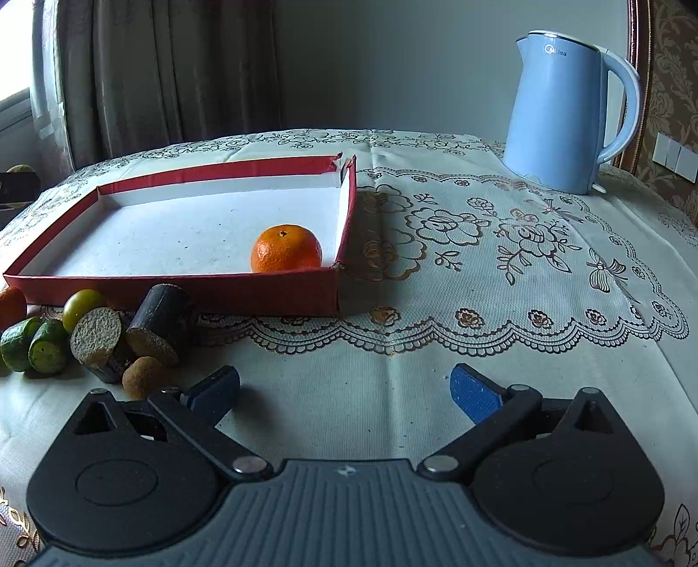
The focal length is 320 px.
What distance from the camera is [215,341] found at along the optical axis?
0.573 ft

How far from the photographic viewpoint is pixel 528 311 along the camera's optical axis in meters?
0.192

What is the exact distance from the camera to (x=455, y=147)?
0.482 m

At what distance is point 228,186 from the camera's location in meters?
0.322

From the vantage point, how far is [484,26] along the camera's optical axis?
2.200ft

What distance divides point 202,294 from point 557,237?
0.301 m

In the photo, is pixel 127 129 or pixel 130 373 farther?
pixel 127 129

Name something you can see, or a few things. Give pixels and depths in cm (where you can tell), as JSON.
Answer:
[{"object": "floral lace tablecloth", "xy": [501, 271]}, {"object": "light blue electric kettle", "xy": [562, 114], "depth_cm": 31.7}, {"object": "yellow-green fruit", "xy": [83, 305], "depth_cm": 15.5}, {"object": "brown fruit", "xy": [142, 377], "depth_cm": 12.7}]

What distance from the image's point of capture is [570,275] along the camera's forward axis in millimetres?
219

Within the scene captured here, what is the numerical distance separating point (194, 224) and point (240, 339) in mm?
157

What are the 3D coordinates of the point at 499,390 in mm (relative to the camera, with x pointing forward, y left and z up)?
(94, -50, -32)

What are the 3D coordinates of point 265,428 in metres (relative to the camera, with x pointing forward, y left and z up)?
(0.134, 0.036, -0.062)

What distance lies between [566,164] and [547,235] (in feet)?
0.615

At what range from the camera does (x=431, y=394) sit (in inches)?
5.82

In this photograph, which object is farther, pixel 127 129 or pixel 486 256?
pixel 127 129

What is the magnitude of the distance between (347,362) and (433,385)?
1.78 inches

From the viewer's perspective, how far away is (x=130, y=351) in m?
0.148

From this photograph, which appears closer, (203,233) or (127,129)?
(203,233)
